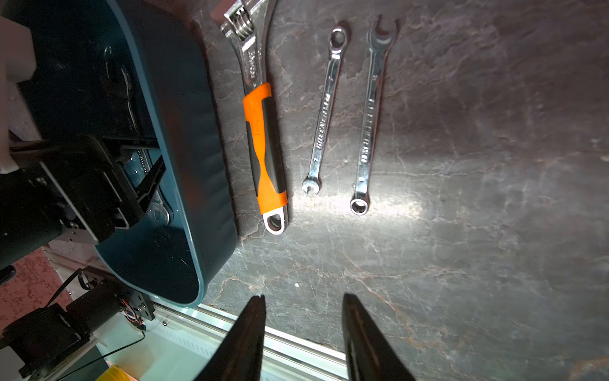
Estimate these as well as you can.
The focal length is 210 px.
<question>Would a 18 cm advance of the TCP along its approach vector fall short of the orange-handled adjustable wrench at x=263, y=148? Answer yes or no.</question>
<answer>no</answer>
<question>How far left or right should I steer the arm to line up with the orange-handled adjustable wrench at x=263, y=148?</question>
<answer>left 31 mm</answer>
